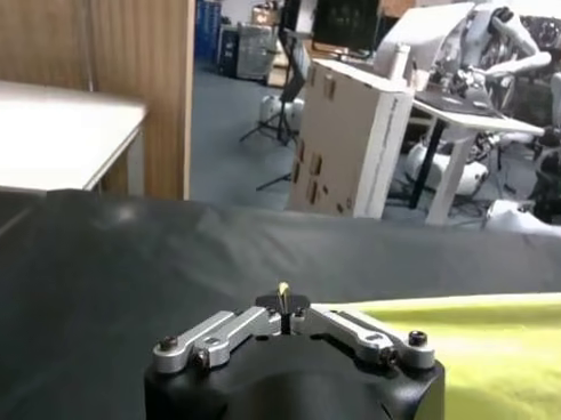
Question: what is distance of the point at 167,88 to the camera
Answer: 91.4 centimetres

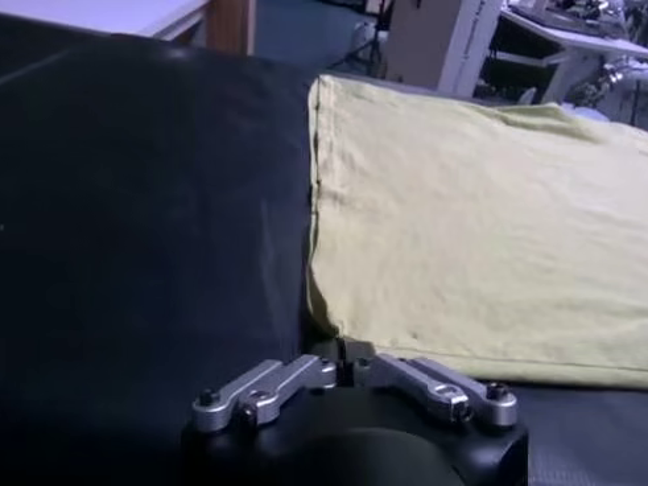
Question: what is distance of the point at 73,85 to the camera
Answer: 45.5 centimetres

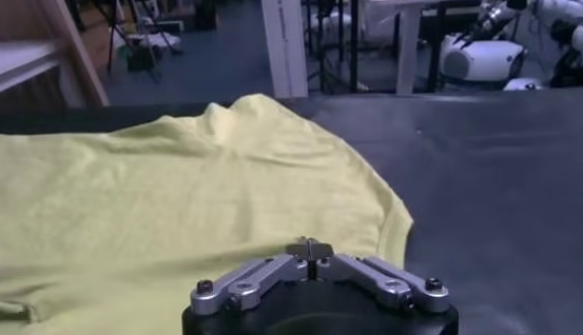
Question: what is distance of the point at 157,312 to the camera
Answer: 22.8 centimetres

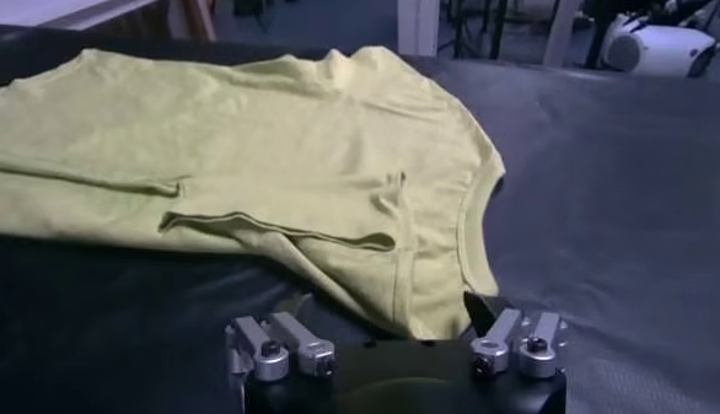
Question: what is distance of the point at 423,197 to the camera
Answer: 32.9 centimetres

